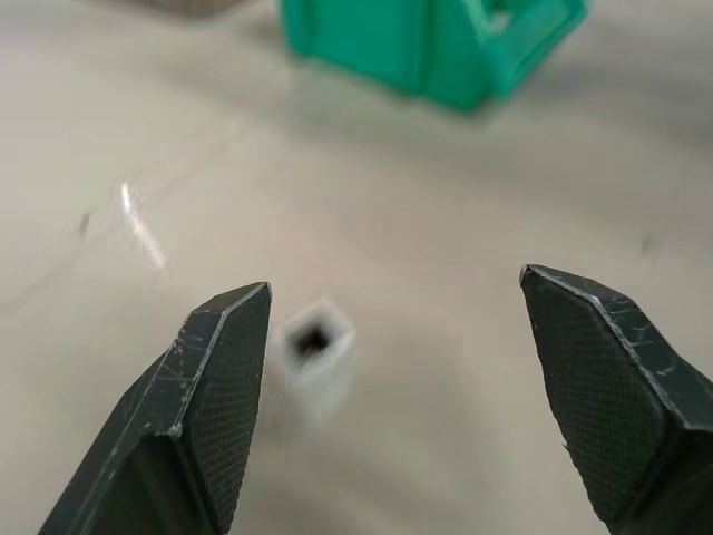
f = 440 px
**Question:** Estimate the distance from the camera to the surface at <374, 488>. Roughly is fine.
**Answer:** about 106 mm

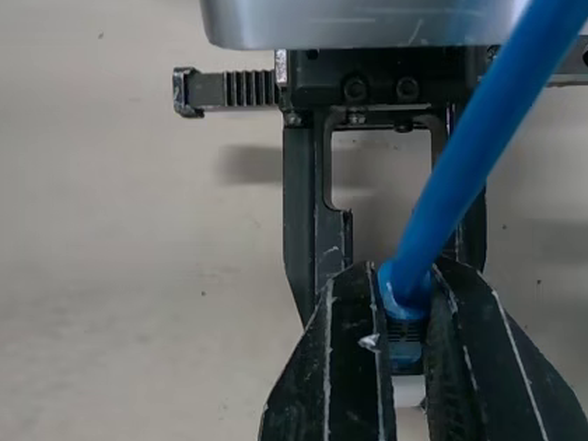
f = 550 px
**Question:** Estimate the distance from the camera to the surface at <385, 205>. Roughly is fine.
**Answer:** about 154 mm

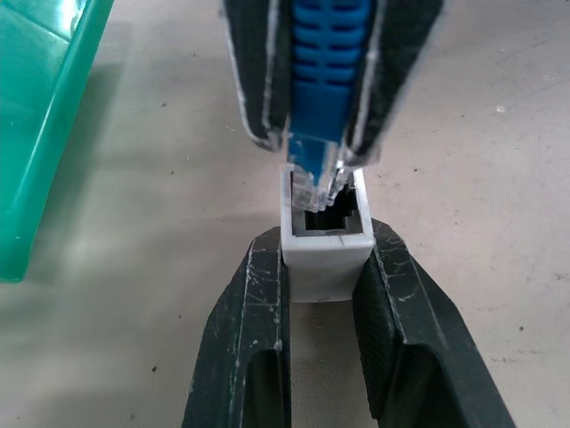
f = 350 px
**Question:** Estimate the distance from the camera to the surface at <313, 259>. Roughly is fine.
**Answer:** about 75 mm

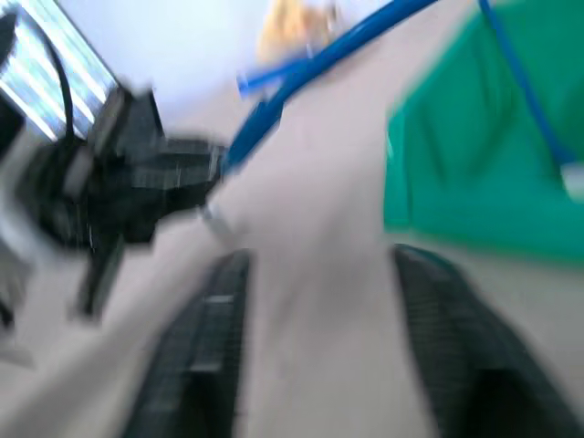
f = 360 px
**Question:** Estimate the distance from the camera to the surface at <217, 283>. Roughly is fine.
**Answer:** about 73 mm

